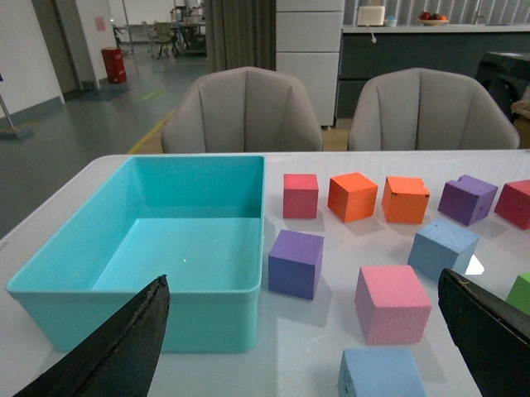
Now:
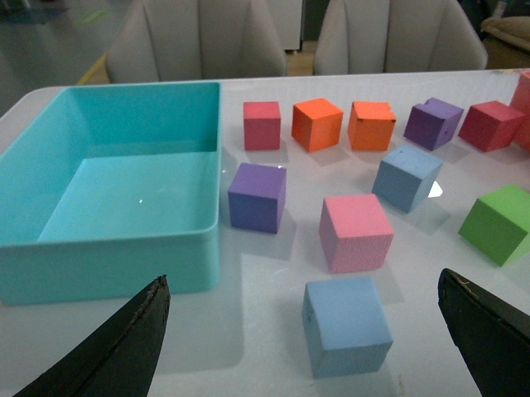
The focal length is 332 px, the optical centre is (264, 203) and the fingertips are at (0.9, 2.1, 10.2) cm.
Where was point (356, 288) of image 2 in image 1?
[395, 360]
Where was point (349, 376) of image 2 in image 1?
out of view
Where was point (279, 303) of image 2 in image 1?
[315, 371]
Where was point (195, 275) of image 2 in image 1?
[233, 335]
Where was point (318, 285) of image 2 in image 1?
[355, 353]
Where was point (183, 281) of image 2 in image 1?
[221, 341]
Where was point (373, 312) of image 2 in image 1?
[413, 386]
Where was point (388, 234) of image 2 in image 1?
[426, 306]
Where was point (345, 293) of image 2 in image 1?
[383, 363]
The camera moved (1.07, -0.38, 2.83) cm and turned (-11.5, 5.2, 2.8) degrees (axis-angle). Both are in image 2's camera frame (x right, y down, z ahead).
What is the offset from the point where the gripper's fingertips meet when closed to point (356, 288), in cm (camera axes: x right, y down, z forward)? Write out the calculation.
Match in image 1: (395, 360)
Lens distortion: small, but the point shifts too little to triangulate reliably
Estimated depth ≈ 28.1 cm
Right of the camera = (x − centre x) × depth ÷ focal length = (356 − 264) × 28.1 ÷ 332 = 7.8 cm
Down from the camera = (y − centre y) × depth ÷ focal length = (288 − 203) × 28.1 ÷ 332 = 7.2 cm
From the fingertips = (right, down, depth) − fingertips = (7.8, 7.2, 28.1) − (0.9, 2.1, 10.2) = (6.9, 5.1, 17.9) cm
If I closed now, would that point be between the fingertips? no
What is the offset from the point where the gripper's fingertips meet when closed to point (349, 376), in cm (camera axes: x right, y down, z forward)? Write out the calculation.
Match in image 1: out of view, so can't triangulate
Estimated depth ≈ 28.9 cm
Right of the camera ≈ 7.4 cm
Down from the camera ≈ 15.3 cm
From the fingertips = (right, down, depth) − fingertips = (7.4, 15.3, 28.9) − (0.9, 2.1, 10.2) = (6.5, 13.2, 18.7) cm
If I closed now, would that point be between the fingertips? no
